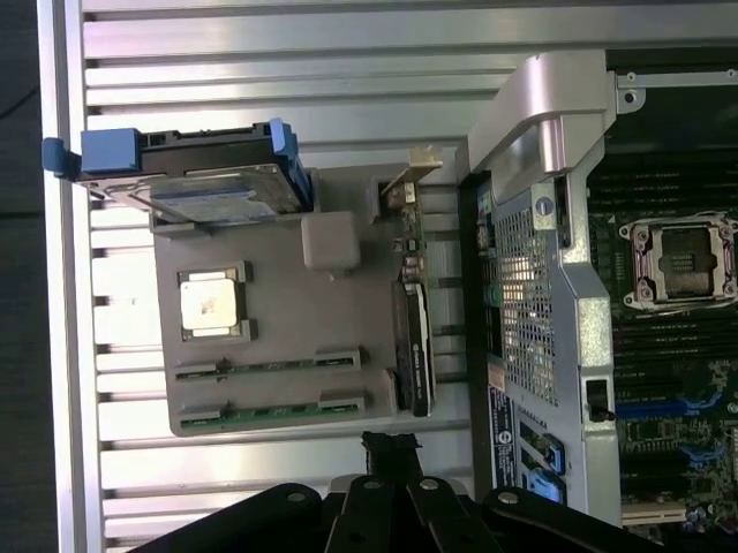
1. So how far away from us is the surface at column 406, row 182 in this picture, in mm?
Roughly 295 millimeters.
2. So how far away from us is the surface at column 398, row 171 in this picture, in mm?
Roughly 379 millimeters.
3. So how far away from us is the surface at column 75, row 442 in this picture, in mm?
Roughly 371 millimeters.
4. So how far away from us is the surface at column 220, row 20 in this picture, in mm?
Roughly 387 millimeters.
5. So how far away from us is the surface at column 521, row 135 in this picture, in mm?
Roughly 247 millimeters.
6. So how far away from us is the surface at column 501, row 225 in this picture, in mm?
Roughly 316 millimeters.
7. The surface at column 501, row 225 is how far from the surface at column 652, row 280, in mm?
Roughly 148 millimeters.
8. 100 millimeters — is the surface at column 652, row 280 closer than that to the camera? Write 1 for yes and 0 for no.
0
